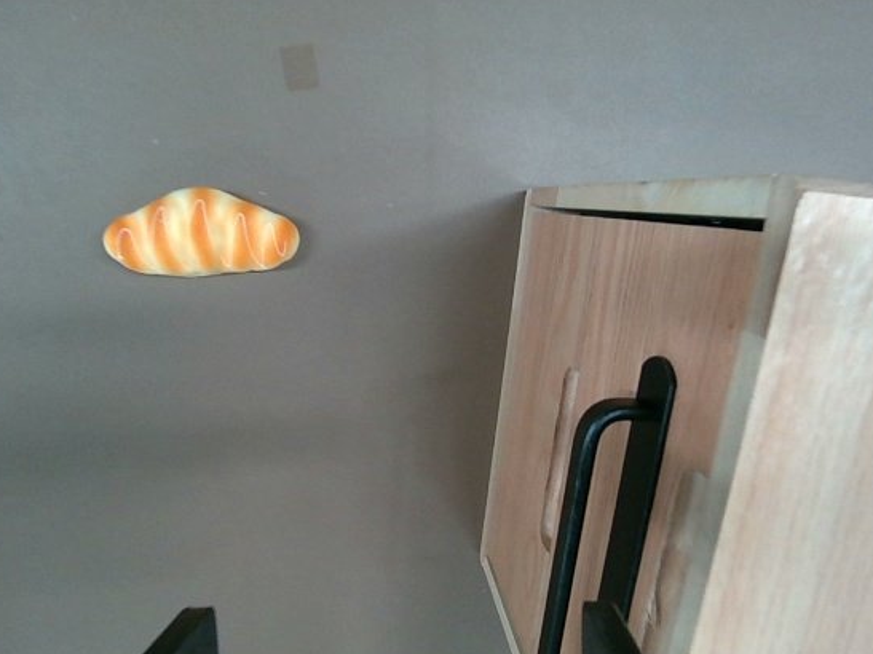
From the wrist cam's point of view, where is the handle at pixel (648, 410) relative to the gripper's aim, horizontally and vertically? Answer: Right 10.4 centimeters, up 2.3 centimeters
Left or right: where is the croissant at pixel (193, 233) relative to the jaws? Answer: Left
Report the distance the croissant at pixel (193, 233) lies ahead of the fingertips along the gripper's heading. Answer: 29.7 centimeters
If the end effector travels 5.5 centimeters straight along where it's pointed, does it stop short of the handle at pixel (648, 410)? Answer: Yes
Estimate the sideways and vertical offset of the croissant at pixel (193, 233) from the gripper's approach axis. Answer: Left 16.2 centimeters, up 11.4 centimeters
